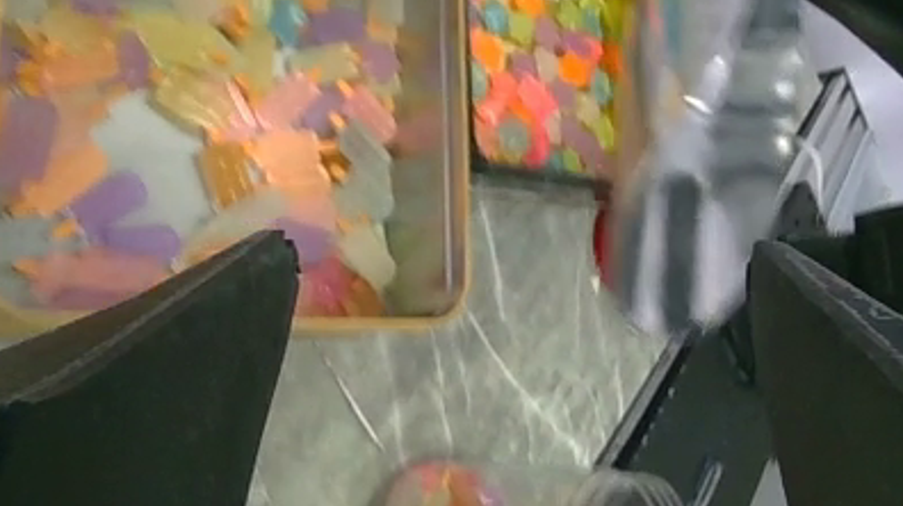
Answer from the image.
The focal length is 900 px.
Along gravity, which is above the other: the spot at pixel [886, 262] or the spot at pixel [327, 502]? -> the spot at pixel [886, 262]
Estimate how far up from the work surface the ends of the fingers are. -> 21.3 centimetres
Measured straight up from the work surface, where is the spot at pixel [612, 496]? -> 11.1 centimetres
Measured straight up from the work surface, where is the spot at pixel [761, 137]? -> 21.6 centimetres
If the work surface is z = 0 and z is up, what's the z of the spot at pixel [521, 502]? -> 7.8 centimetres
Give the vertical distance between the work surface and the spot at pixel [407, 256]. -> 2.1 centimetres
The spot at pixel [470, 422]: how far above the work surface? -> 0.0 centimetres
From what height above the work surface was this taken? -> 31.1 centimetres
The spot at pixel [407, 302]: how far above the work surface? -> 2.1 centimetres
